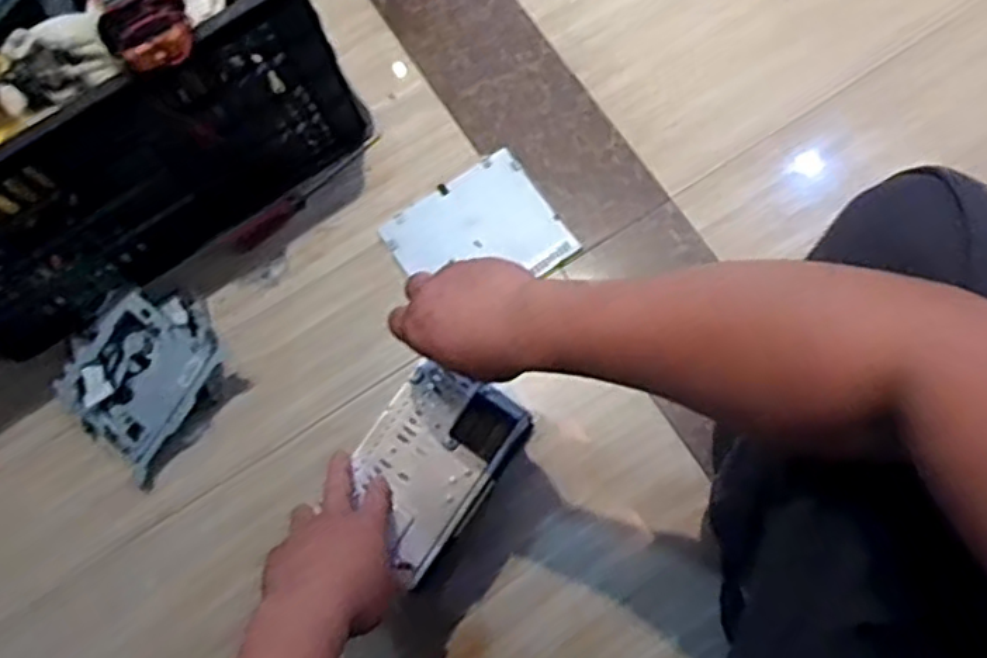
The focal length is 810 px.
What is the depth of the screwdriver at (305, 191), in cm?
94.6
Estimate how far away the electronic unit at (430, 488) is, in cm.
66.1
